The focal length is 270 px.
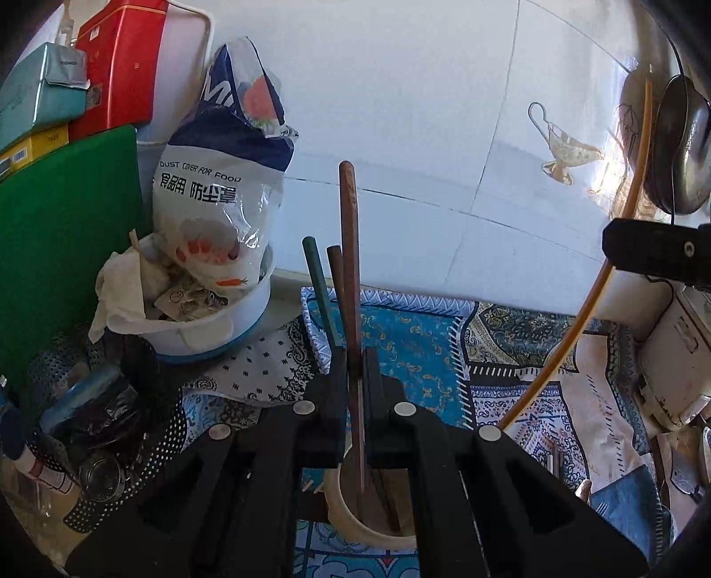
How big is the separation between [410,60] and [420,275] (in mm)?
258

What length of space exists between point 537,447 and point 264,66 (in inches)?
21.05

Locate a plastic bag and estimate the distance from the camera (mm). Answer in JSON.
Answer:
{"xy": [222, 178], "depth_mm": 184}

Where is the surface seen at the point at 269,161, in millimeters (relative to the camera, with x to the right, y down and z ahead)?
(-64, -92, 181)

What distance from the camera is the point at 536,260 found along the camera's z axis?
0.310 metres

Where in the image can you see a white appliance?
(676, 347)

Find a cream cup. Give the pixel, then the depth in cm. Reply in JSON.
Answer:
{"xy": [351, 518], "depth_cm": 10.9}

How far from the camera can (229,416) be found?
22.7 cm

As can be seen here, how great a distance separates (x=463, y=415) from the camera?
0.883ft

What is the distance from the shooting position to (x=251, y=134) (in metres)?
0.161

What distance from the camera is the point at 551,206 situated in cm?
26.6

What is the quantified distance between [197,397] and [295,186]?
9.88 inches

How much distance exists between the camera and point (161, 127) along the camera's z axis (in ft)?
0.804

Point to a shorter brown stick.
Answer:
[337,276]

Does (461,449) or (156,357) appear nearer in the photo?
(461,449)

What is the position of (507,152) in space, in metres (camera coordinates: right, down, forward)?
(0.167, -0.147, 0.241)

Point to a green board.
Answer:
[67, 249]

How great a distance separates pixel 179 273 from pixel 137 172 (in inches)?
5.71

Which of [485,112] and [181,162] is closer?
[181,162]

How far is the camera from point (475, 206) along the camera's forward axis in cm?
28.4

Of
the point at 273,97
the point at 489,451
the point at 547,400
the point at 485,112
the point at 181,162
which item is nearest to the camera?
the point at 489,451

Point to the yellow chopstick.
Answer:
(635, 194)

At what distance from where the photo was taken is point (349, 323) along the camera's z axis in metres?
0.122
